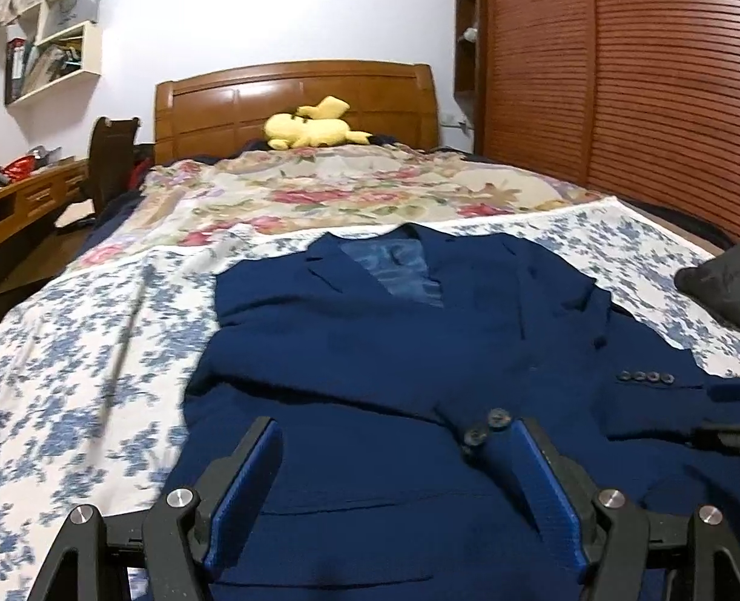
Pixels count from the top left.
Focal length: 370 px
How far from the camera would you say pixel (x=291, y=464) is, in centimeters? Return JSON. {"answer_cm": 20}
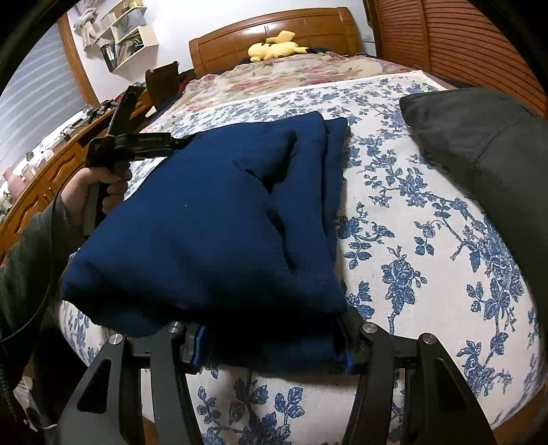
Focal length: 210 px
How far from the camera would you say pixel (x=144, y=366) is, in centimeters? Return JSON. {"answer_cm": 6}
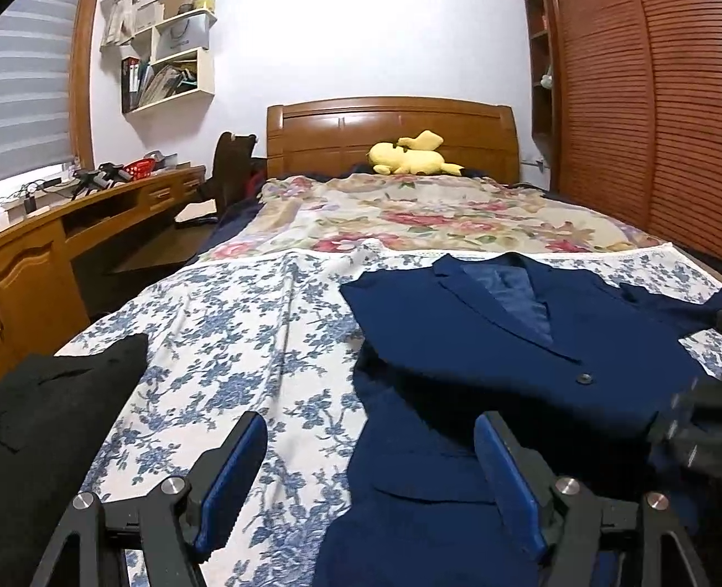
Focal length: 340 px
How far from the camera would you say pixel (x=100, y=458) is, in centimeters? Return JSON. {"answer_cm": 22}
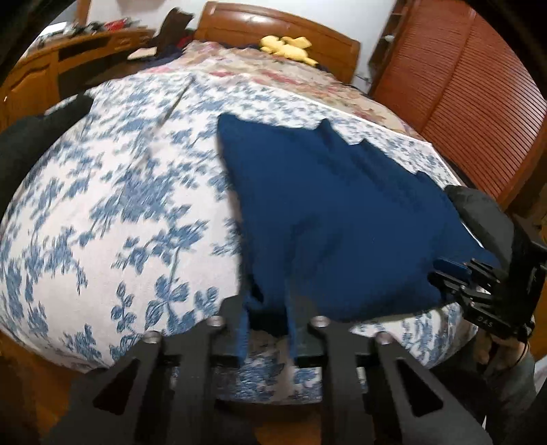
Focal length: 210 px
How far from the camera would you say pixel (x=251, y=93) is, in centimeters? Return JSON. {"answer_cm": 49}
